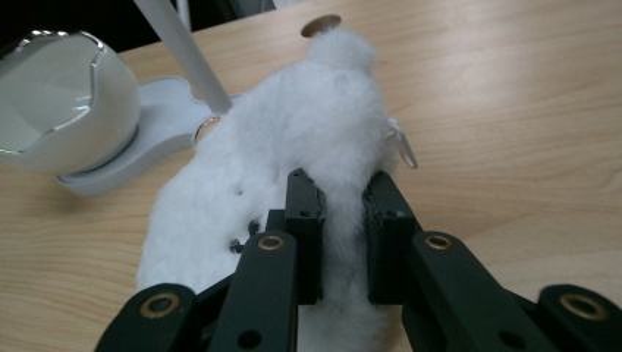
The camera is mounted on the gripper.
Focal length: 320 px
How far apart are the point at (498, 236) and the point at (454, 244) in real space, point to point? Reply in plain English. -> They're about 10.7cm apart.
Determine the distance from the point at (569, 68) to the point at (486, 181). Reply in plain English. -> That's roughly 11.0cm.
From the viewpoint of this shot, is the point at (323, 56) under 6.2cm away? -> nope
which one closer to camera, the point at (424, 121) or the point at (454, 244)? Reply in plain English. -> The point at (454, 244), by the look of it.
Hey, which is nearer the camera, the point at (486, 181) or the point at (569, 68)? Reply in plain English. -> The point at (486, 181) is closer to the camera.
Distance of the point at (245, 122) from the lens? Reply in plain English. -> 14.8cm from the camera.
